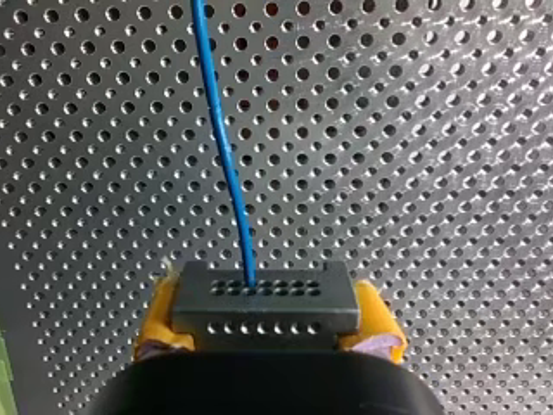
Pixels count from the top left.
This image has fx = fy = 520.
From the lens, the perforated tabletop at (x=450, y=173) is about 15.0 in away.
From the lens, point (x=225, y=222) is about 15.7 in away.
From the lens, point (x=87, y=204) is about 15.5 in away.
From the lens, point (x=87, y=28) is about 13.2 in away.
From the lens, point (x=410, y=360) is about 18.2 in away.
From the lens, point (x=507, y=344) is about 17.9 in away.
